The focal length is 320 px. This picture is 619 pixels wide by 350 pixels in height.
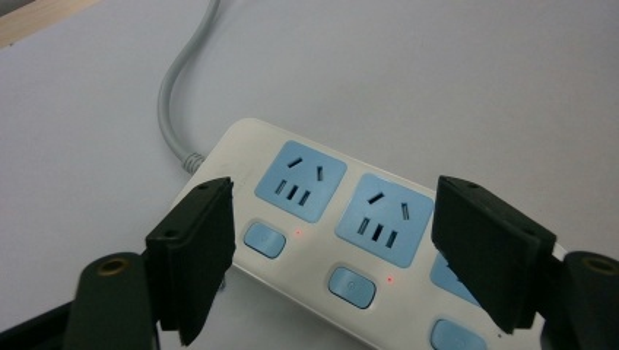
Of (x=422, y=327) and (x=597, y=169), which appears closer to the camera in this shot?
(x=422, y=327)

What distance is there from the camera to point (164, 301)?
66 mm

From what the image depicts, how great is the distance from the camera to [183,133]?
207mm

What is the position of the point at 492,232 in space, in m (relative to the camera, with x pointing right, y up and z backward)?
(0.043, -0.014, -0.073)

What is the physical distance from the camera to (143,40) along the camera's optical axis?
25.6cm

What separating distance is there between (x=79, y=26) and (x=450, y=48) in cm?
30.7

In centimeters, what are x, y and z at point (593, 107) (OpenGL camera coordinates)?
(17.2, 4.1, -18.9)

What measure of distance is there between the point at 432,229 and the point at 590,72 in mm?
196

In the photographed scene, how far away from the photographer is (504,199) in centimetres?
16.7

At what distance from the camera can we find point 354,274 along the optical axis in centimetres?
12.8

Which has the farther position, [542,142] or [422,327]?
[542,142]

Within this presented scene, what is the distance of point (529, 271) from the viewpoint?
0.065 metres

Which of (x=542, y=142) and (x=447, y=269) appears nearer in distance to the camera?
(x=447, y=269)

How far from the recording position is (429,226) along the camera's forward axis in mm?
134

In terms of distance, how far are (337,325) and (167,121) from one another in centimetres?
15.2

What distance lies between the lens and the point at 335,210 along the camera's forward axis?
142 mm

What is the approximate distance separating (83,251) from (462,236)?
19.2 centimetres

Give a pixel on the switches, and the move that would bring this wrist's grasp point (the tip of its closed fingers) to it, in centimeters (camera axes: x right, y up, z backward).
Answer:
[352, 285], offset (0.7, -3.8, -1.4)
